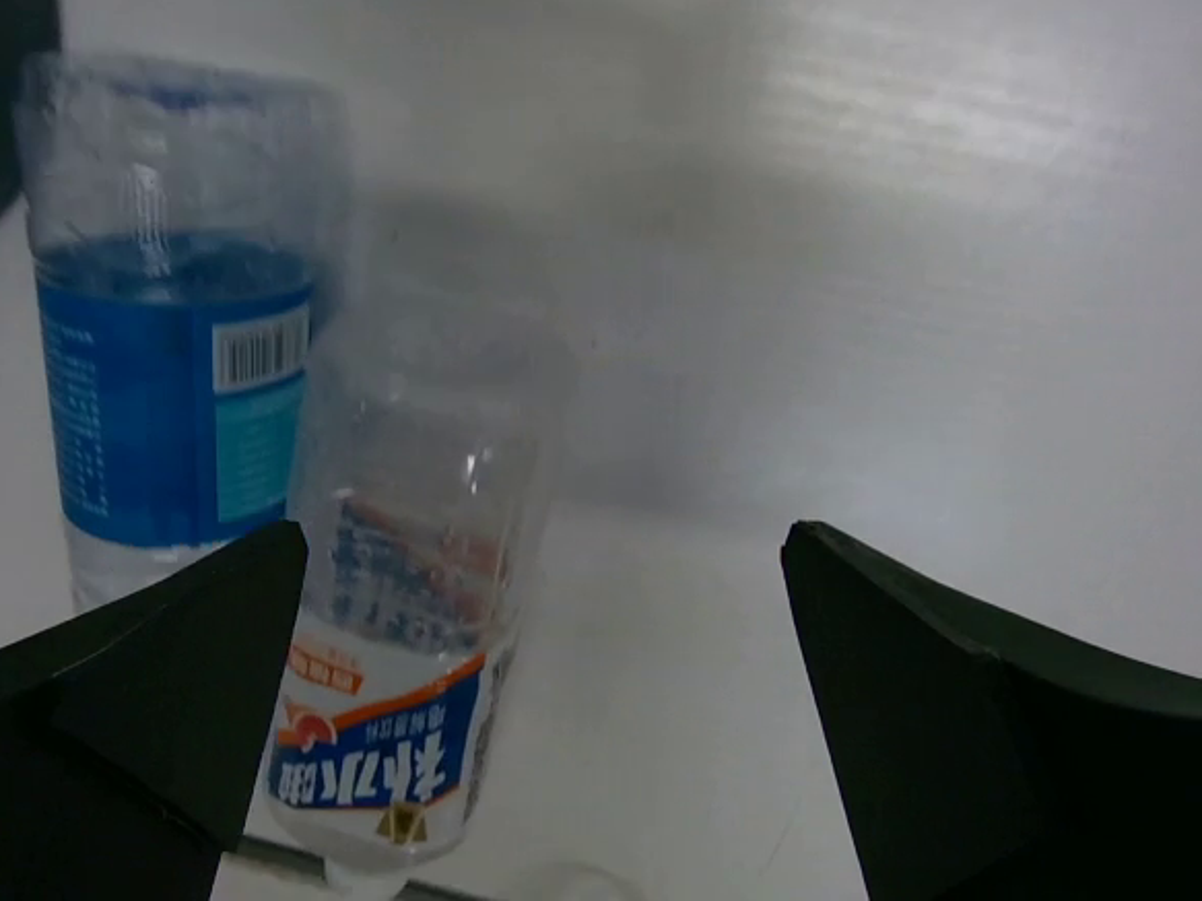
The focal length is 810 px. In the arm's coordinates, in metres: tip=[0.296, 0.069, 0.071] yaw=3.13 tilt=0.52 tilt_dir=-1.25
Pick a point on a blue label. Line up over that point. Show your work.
Blue label: pixel (178, 396)
Going straight down, the gripper lands at: (601, 381)
Gap right in the picture ≈ -0.090 m
Gap up in the picture ≈ 0.011 m
Picture right, in the arm's axes = (cos(yaw), sin(yaw)) = (cos(3.13), sin(3.13)) = (-1.000, 0.012)
Picture up, in the arm's axes = (-sin(yaw), cos(yaw)) = (-0.012, -1.000)
Move = gap right × picture right + gap up × picture up = -0.090 × (-1.000, 0.012) + 0.011 × (-0.012, -1.000) = (0.090, -0.012) m
New position = tip + move = (0.296, 0.069) + (0.090, -0.012) = (0.386, 0.057) m
Length of the move = √(0.090² + (-0.012)²) = 0.091 m
Lined up before the move (within 0.02 m)? 0.091 ≥ 0.02, so no
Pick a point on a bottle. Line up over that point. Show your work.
Bottle: pixel (186, 184)
Going straight down, the gripper lands at: (601, 381)
Gap right in the picture ≈ -0.094 m
Gap up in the picture ≈ 0.057 m
Picture right, in the arm's axes = (cos(yaw), sin(yaw)) = (cos(3.13), sin(3.13)) = (-1.000, 0.012)
Picture up, in the arm's axes = (-sin(yaw), cos(yaw)) = (-0.012, -1.000)
Move = gap right × picture right + gap up × picture up = -0.094 × (-1.000, 0.012) + 0.057 × (-0.012, -1.000) = (0.093, -0.058) m
New position = tip + move = (0.296, 0.069) + (0.093, -0.058) = (0.389, 0.011) m
Length of the move = √(0.093² + (-0.058)²) = 0.110 m
Lined up before the move (within 0.02 m)? 0.110 ≥ 0.02, so no
